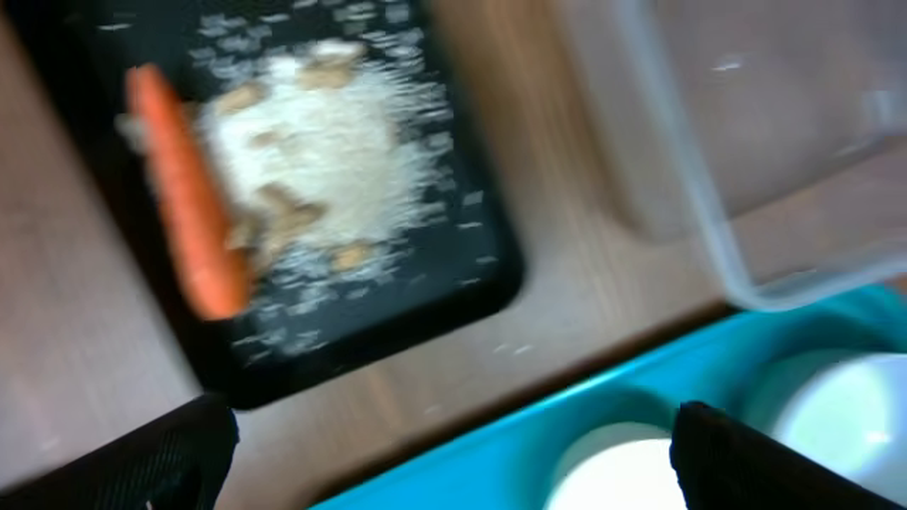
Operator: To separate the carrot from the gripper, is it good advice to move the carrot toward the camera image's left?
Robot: yes
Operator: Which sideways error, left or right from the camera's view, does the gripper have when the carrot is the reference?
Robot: right
